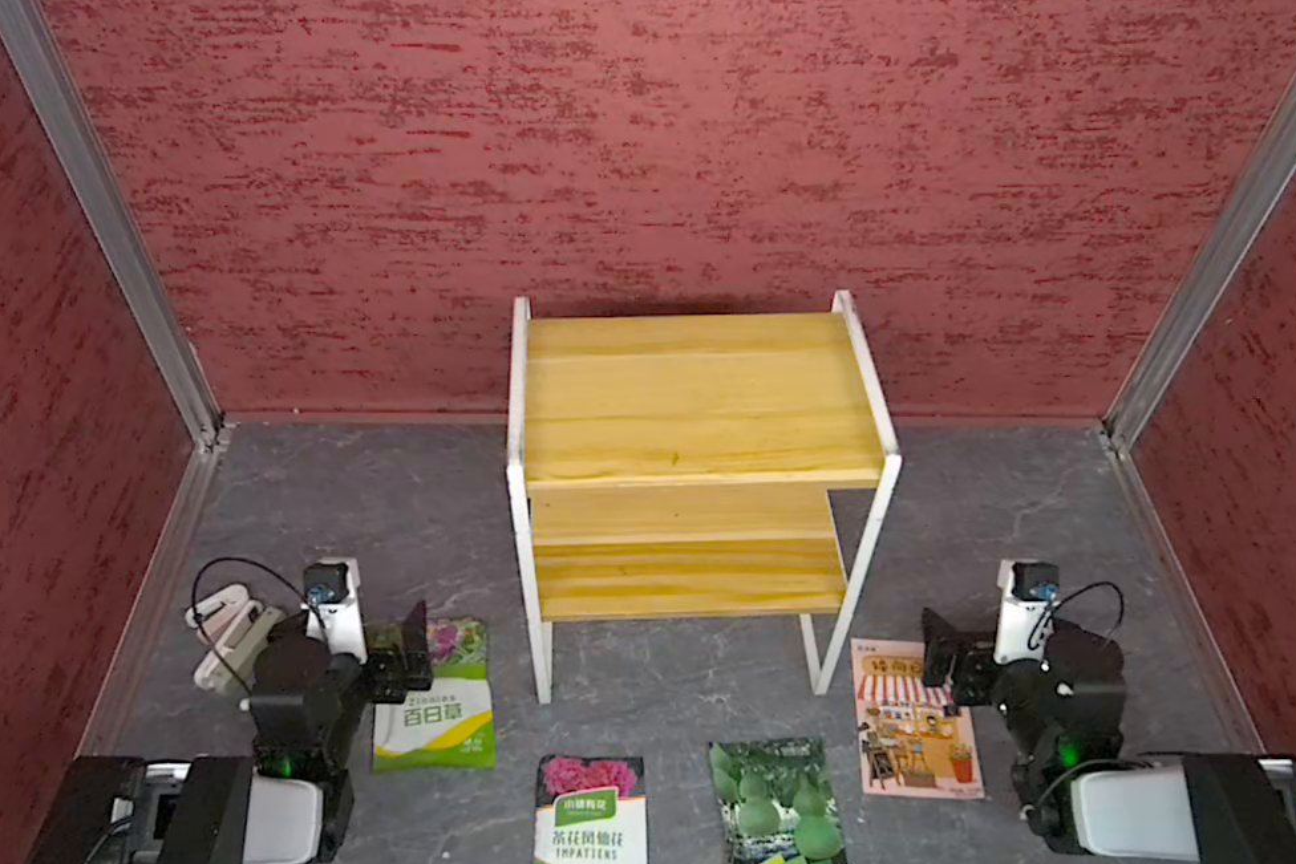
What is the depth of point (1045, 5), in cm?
86.9
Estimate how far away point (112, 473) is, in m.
1.05
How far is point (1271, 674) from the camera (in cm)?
99.4
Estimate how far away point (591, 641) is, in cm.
102.6
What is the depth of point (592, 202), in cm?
102.9
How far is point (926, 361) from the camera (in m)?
1.21
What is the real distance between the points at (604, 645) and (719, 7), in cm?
62.7
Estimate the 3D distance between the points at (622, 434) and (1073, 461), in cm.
72.3
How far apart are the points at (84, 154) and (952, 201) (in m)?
0.89
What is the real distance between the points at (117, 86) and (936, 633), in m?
0.93
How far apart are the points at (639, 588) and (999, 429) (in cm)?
61.9
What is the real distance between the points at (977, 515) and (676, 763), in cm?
49.0
